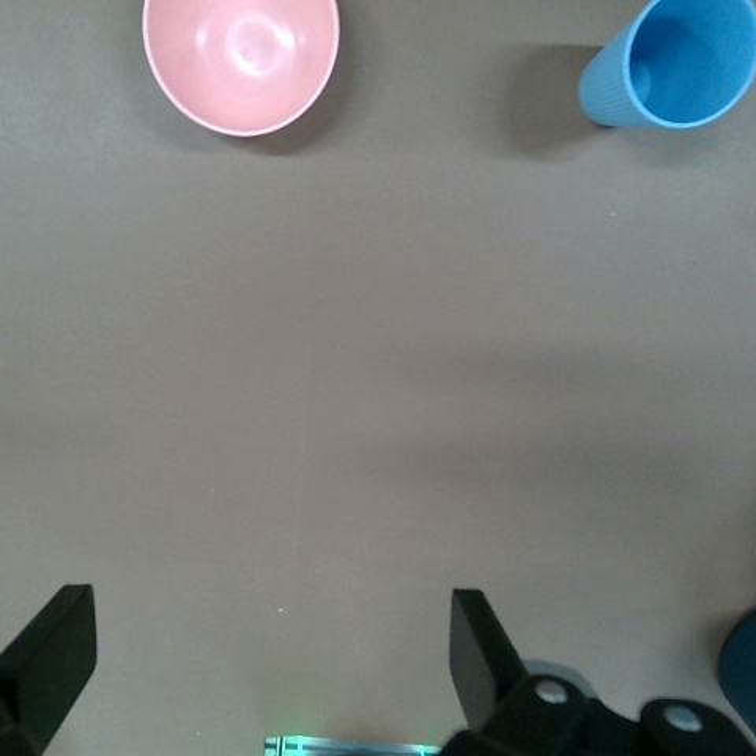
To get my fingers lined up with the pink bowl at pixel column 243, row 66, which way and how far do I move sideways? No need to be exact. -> It comes to 4 cm left.
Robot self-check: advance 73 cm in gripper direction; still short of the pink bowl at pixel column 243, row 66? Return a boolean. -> false
